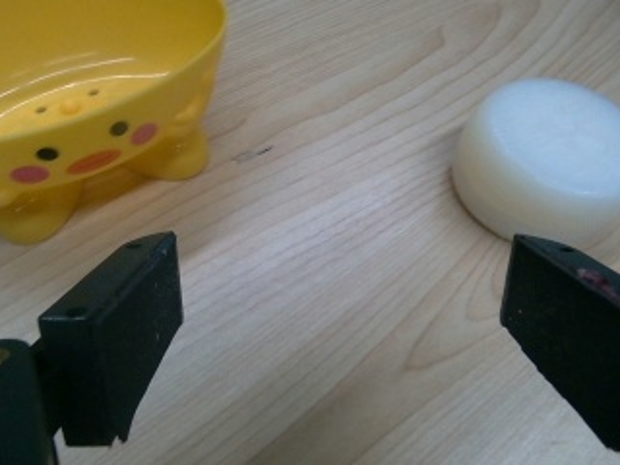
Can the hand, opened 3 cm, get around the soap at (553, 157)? Nope.
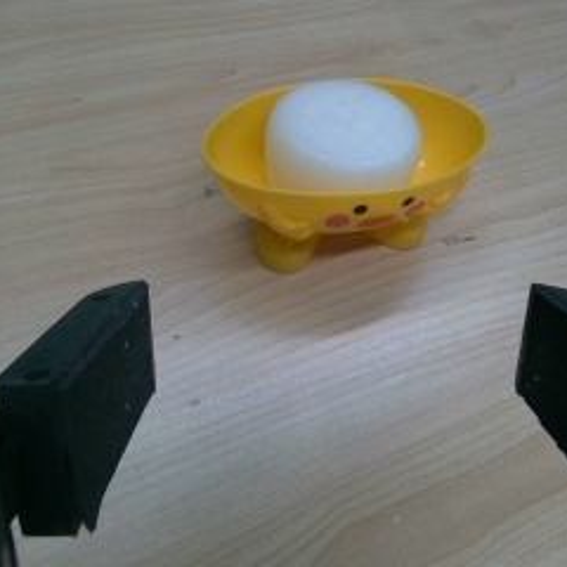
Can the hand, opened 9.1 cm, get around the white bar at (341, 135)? Yep.
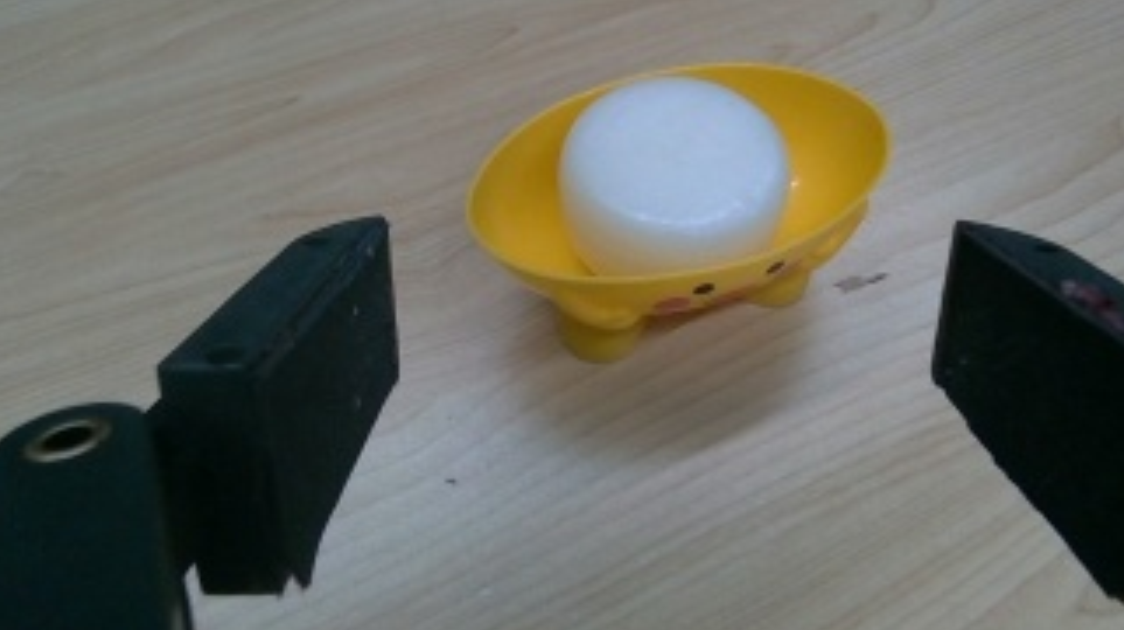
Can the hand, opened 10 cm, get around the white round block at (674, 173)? Yep.
